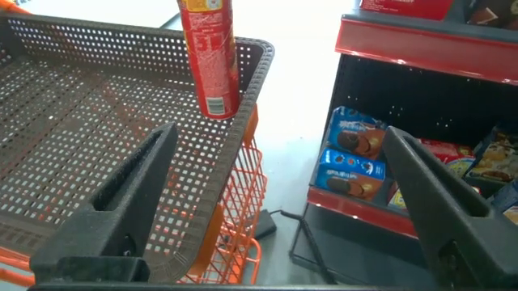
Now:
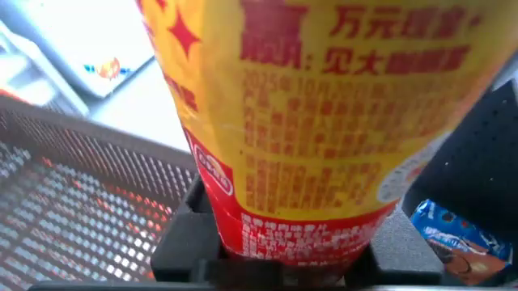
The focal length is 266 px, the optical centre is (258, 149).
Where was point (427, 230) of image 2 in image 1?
[341, 124]
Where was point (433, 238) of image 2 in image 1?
[345, 128]
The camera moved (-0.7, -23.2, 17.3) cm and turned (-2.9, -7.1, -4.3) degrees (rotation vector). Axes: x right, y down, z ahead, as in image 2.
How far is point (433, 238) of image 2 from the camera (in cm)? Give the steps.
Match in image 1: (345, 128)
Lens distortion: small
Corrected for the turn = (345, 128) rotated by (2.9, 7.1, 4.3) degrees = (386, 121)
Disparity in y = 121 - 238 = -117 px
Pixels from centre = 121 - 149 = -28 px
Depth = (focal length * move down - pixels from centre * move ahead) / disparity = (266 * (-23.2) - (-28) * 17.3) / (-117) = (-6171.2 - (-484.4)) / (-117) = -5686.8 / (-117) = 48.6 cm
